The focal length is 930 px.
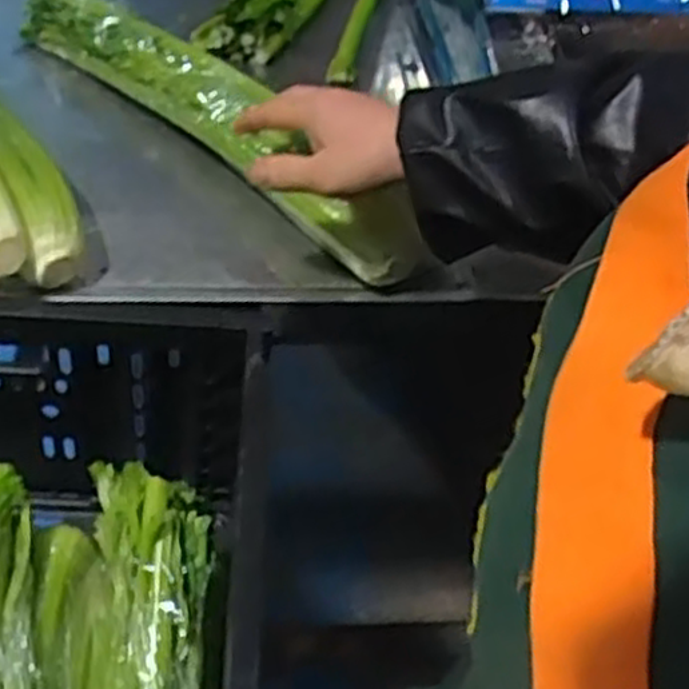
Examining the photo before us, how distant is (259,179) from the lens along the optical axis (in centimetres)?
57.3

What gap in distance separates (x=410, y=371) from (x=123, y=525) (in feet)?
3.41

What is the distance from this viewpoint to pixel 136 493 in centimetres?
54.6

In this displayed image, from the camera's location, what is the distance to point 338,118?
553 mm

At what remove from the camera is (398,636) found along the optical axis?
1161 millimetres

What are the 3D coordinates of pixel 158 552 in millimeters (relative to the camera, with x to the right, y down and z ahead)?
(-103, 113, 520)

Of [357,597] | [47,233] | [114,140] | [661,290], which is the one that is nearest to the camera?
[661,290]

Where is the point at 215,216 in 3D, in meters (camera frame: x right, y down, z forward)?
(-0.096, -0.095, 0.683)

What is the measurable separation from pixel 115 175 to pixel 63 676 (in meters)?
0.36

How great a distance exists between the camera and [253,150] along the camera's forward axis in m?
0.67

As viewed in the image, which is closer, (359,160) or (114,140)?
(359,160)

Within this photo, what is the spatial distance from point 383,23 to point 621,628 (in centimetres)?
78.3

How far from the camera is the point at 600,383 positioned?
27.1 centimetres

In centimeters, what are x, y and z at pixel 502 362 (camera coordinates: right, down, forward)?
(26.8, 2.9, 161.0)

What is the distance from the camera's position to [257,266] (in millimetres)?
655

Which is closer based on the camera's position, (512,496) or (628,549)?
(628,549)

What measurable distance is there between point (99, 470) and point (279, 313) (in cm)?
16.1

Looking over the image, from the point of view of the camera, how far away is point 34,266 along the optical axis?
23.33 inches

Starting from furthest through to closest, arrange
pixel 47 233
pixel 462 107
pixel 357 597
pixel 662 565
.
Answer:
pixel 357 597, pixel 47 233, pixel 462 107, pixel 662 565

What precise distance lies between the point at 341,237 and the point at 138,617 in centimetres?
27.0

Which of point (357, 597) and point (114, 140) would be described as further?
point (357, 597)

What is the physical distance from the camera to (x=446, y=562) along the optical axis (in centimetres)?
145.7

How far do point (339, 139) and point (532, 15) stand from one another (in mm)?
283
